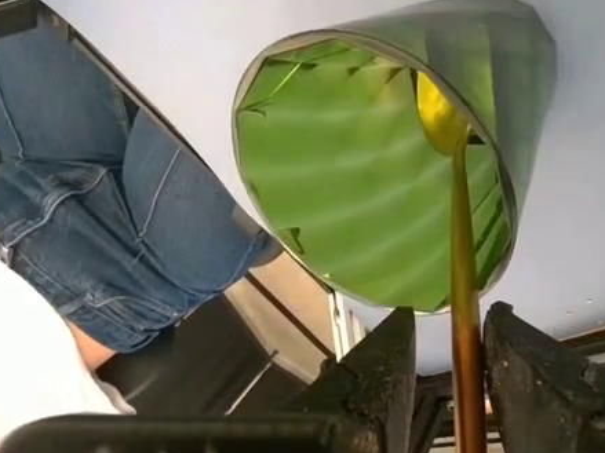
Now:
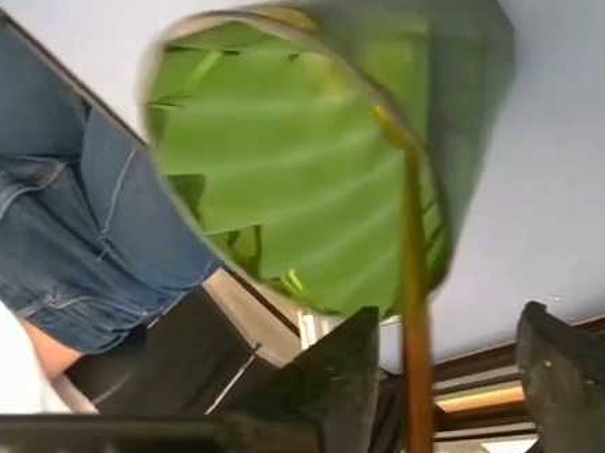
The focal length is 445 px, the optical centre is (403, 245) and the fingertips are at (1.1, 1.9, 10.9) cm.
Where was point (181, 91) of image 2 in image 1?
[267, 99]
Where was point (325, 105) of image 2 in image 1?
[378, 114]
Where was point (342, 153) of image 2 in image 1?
[392, 159]
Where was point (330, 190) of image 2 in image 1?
[380, 194]
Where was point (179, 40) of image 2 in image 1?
[279, 54]
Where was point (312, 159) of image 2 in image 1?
[367, 163]
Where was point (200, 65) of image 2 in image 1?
[283, 73]
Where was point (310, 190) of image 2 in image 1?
[362, 194]
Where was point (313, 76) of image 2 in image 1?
[369, 87]
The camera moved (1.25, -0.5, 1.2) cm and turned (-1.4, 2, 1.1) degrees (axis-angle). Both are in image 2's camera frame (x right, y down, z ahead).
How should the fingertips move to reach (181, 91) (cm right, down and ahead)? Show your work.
Same point in image 1: (267, 99)
Lens distortion: small
Corrected for the turn = (267, 99) rotated by (1.4, -2, -1.1) degrees = (246, 88)
Disparity in x = 246 − 181 = 65 px
Pixels from centre = 246 − 403 = -157 px
Depth = (focal length × move right − pixels from centre × move ahead) ÷ disparity = (445 × 1.25 − (-157) × 1.2) ÷ 65 = (556.25 − (-188.4)) ÷ 65 = 744.65 ÷ 65 = 11.5 cm
Right of the camera = (x − centre x) × depth ÷ focal length = (181 − 403) × 11.5 ÷ 445 = -5.7 cm
Down from the camera = (y − centre y) × depth ÷ focal length = (91 − 245) × 11.5 ÷ 445 = -4.0 cm
From the fingertips = (right, down, depth) − fingertips = (-5.7, -4.0, 11.5) − (1.1, 1.9, 10.9) = (-6.8, -5.9, 0.6) cm
Would closing now pinch that exact spot? no
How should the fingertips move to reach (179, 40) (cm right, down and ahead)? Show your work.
Same point in image 1: (279, 54)
Lens distortion: small
Corrected for the turn = (279, 54) rotated by (1.4, -2, -1.1) degrees = (257, 41)
Disparity in x = 257 − 179 = 78 px
Pixels from centre = 257 − 403 = -146 px
Depth = (focal length × move right − pixels from centre × move ahead) ÷ disparity = (445 × 1.25 − (-146) × 1.2) ÷ 78 = (556.25 − (-175.2)) ÷ 78 = 731.45 ÷ 78 = 9.4 cm
Right of the camera = (x − centre x) × depth ÷ focal length = (179 − 403) × 9.4 ÷ 445 = -4.7 cm
Down from the camera = (y − centre y) × depth ÷ focal length = (40 − 245) × 9.4 ÷ 445 = -4.3 cm
From the fingertips = (right, down, depth) − fingertips = (-4.7, -4.3, 9.4) − (1.1, 1.9, 10.9) = (-5.8, -6.2, -1.5) cm
Would closing now pinch that exact spot? no
